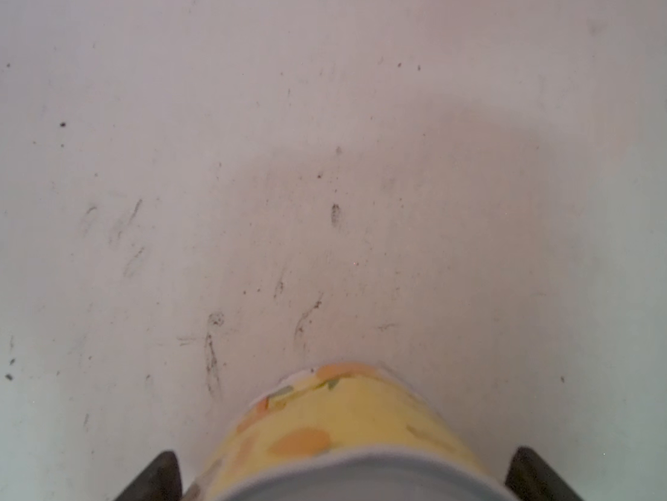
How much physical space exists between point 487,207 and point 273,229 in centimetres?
6.4

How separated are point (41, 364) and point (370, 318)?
9.1 centimetres

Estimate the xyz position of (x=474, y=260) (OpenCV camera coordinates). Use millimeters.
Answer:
(42, 3, 120)

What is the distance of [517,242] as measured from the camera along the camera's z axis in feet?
0.396

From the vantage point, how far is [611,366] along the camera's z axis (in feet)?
0.390

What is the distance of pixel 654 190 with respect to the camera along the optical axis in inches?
4.88

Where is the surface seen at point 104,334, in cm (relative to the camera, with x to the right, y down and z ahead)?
(-6.4, 2.2, 11.4)

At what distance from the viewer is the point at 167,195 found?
11.8cm

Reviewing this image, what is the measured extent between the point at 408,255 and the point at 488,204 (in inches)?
1.11

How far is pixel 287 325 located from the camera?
0.116 meters

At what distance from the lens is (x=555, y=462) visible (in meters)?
0.116

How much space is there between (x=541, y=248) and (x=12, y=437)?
0.157m

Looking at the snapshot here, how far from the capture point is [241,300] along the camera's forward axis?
116mm

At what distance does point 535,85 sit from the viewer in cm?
12.5

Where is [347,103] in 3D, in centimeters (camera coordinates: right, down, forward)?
(0.5, -4.2, 12.2)

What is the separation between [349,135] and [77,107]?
0.079 meters

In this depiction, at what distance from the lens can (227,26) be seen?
0.122 meters

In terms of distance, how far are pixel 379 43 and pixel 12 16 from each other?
0.109 m
